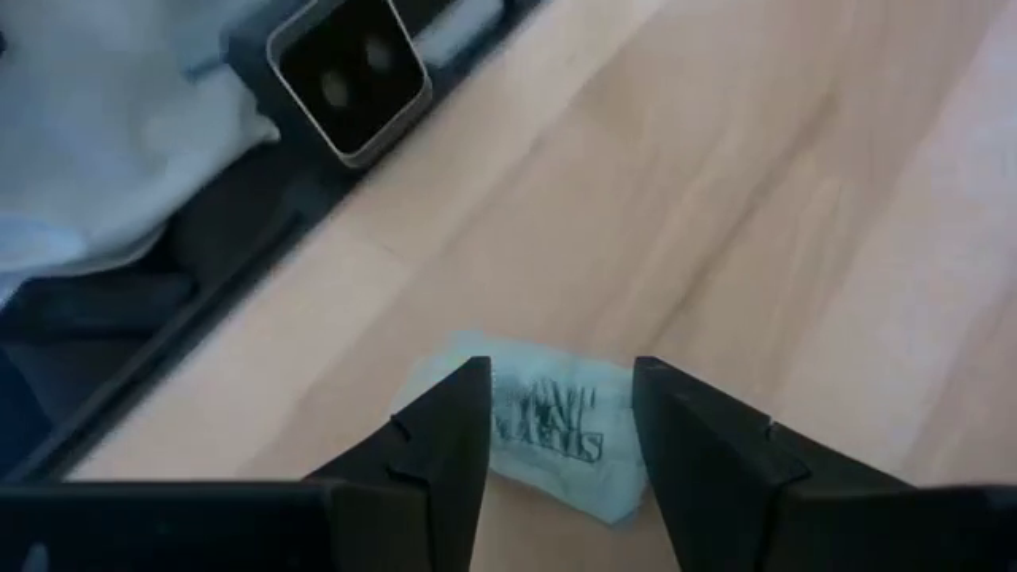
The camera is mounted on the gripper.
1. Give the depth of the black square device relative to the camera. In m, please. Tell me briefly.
Approximately 0.155 m.
